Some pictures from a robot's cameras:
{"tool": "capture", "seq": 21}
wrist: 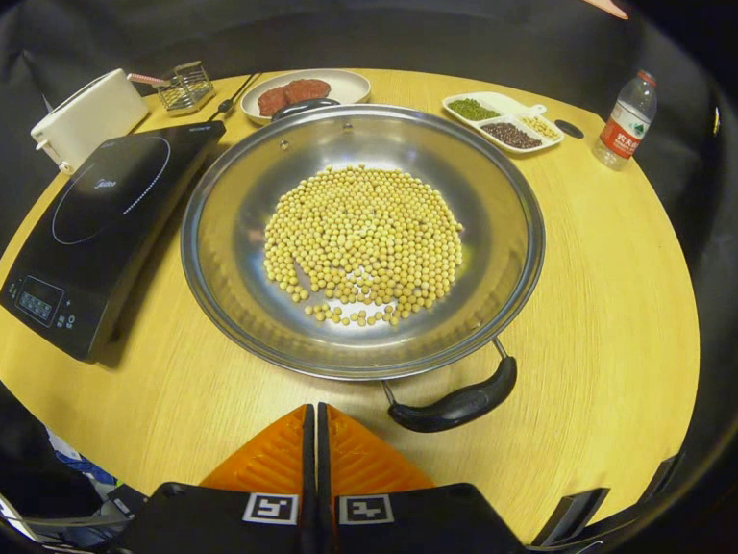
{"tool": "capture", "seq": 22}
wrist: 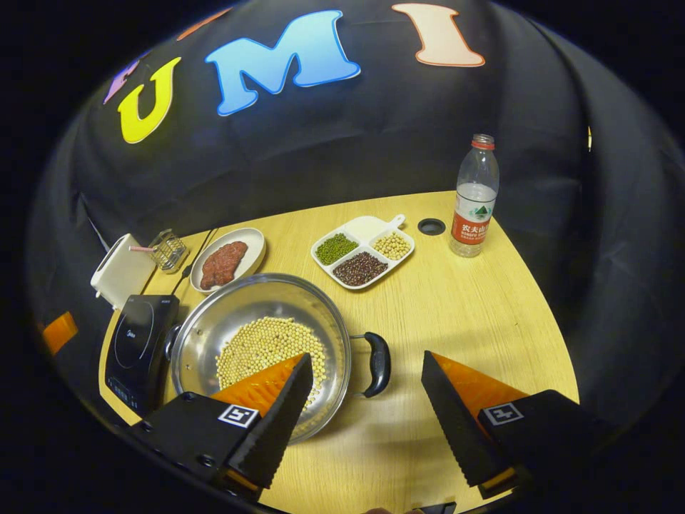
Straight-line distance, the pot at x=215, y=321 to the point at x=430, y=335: three hundred thirty-six millimetres.
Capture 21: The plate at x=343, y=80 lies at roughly four hundred forty-seven millimetres from the camera.
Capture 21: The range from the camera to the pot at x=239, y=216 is two hundred fifty-three millimetres.
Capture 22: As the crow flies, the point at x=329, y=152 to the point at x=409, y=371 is five hundred forty millimetres.
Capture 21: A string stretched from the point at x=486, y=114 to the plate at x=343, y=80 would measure two hundred fifty-seven millimetres.
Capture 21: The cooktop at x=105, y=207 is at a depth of two hundred forty-nine millimetres.
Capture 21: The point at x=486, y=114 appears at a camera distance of three hundred eighty-five millimetres.
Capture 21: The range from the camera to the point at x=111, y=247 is two hundred twenty-four millimetres.
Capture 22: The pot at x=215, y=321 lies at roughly three hundred thirty millimetres from the camera.
